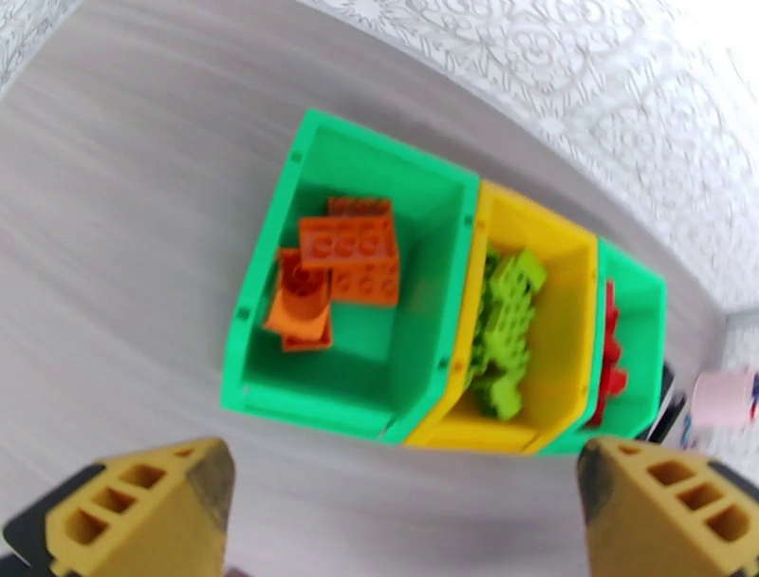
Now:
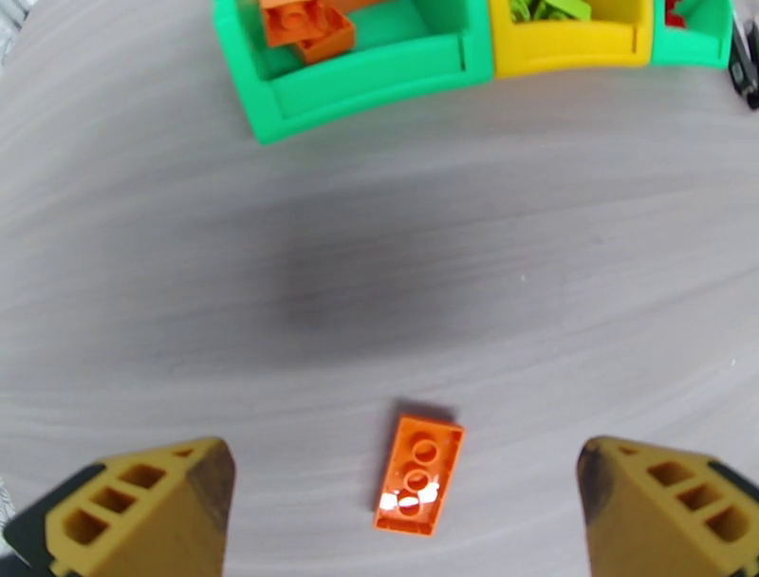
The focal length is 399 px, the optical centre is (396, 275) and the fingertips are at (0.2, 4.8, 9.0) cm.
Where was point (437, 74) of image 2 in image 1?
[363, 430]
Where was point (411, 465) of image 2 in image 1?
out of view
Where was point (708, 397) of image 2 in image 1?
out of view
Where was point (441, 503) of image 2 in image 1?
out of view
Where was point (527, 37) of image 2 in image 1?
[442, 431]
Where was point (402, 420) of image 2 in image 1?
out of view
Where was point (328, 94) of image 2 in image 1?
[280, 411]
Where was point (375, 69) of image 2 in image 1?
[320, 414]
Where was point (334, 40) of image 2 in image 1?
[311, 346]
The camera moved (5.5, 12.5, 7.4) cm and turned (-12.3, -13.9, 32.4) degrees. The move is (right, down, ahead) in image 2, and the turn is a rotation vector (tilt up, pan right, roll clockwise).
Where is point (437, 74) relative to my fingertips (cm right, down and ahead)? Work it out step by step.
In image 1: (363, 430)
Lens distortion: too large to triangulate
Depth ≈ 17.2 cm
Right of the camera ≈ 2.0 cm
Down from the camera ≈ -9.7 cm
From the fingertips = (right, down, depth) − fingertips = (2.0, -9.7, 17.2) − (0.2, 4.8, 9.0) = (1.8, -14.5, 8.2) cm
Between the fingers? no
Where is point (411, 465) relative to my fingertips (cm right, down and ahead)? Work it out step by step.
In image 1: out of view, so can't triangulate
Depth ≈ 17.9 cm
Right of the camera ≈ 0.7 cm
Down from the camera ≈ 9.3 cm
From the fingertips = (right, down, depth) − fingertips = (0.7, 9.3, 17.9) − (0.2, 4.8, 9.0) = (0.5, 4.5, 8.9) cm
Between the fingers? no
